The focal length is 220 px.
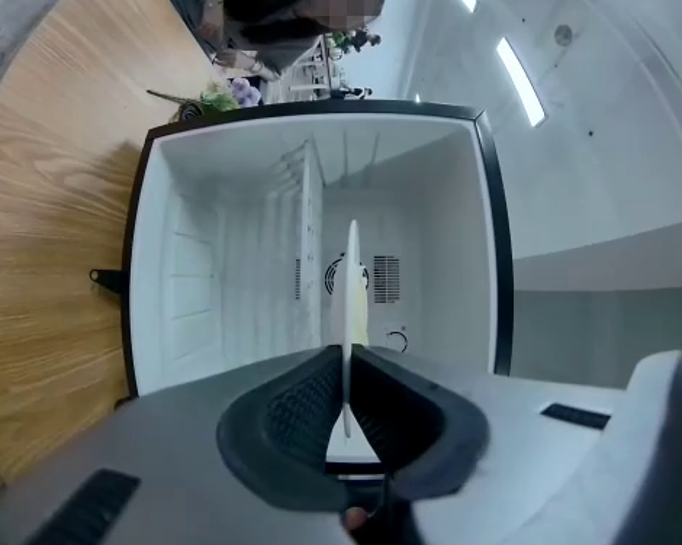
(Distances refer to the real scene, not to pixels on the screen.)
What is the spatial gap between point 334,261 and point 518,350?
3467 millimetres

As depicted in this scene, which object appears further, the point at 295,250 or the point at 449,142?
the point at 295,250

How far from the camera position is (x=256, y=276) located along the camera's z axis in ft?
1.281

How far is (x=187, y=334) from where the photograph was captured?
30.3 centimetres

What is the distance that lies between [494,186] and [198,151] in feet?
1.168

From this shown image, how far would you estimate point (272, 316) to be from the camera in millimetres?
392

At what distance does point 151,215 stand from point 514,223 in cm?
389.1

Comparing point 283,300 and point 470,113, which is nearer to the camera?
point 470,113

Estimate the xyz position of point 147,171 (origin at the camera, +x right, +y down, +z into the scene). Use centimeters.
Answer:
(-24.0, -11.7, 19.8)

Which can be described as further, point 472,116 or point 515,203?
point 515,203

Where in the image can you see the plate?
(347, 296)

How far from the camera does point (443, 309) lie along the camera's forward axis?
296mm

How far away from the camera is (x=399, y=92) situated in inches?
171.57

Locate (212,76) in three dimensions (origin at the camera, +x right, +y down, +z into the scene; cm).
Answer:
(-28.7, -42.3, 32.3)

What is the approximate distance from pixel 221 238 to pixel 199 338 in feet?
0.610

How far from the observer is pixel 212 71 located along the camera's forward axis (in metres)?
0.319

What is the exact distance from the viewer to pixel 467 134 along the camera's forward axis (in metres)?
0.193

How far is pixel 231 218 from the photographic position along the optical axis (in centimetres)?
38.4
